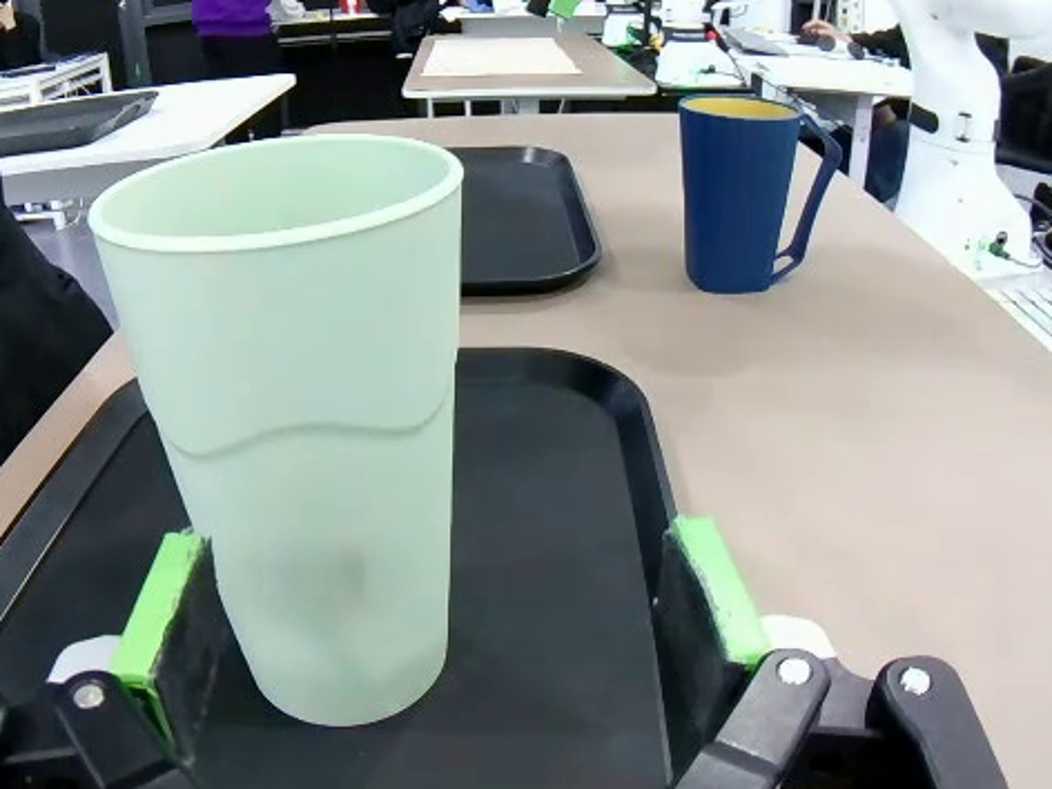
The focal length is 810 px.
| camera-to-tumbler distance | 17.2cm |
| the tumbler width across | 7.2cm |
